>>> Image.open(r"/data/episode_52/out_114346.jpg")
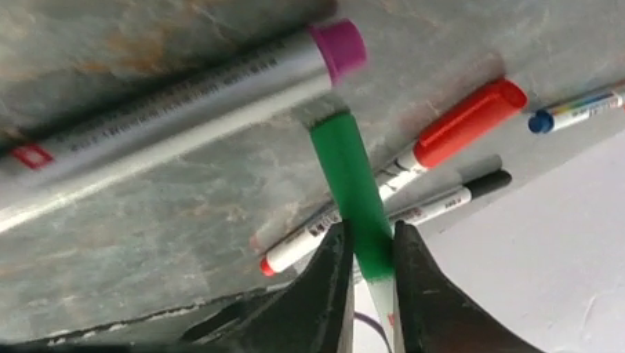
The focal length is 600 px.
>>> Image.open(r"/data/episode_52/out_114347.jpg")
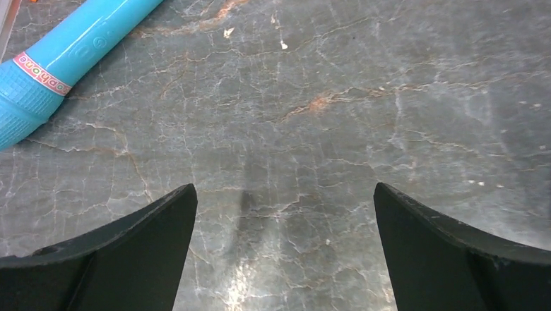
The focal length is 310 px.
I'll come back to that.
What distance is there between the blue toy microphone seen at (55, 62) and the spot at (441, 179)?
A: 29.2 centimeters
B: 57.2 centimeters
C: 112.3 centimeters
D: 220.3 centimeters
A
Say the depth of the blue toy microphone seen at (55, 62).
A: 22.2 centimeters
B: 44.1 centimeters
A
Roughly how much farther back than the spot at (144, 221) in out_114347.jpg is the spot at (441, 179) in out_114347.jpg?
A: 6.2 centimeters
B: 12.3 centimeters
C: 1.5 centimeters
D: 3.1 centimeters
B
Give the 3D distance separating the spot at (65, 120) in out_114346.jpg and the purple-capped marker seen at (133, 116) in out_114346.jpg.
1.0 centimeters
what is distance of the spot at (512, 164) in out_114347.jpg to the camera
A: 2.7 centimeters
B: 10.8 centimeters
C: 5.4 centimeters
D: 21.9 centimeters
D
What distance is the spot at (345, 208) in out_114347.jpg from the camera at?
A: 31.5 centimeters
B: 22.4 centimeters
B
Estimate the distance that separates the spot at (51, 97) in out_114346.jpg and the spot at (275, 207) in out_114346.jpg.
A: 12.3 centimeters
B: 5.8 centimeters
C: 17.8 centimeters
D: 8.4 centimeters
A
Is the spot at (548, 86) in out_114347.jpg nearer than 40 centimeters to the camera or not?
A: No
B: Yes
B
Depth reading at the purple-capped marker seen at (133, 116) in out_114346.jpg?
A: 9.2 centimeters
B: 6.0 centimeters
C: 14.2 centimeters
A
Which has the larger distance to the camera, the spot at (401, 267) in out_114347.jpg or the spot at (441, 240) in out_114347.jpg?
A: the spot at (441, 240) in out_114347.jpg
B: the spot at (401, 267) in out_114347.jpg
B
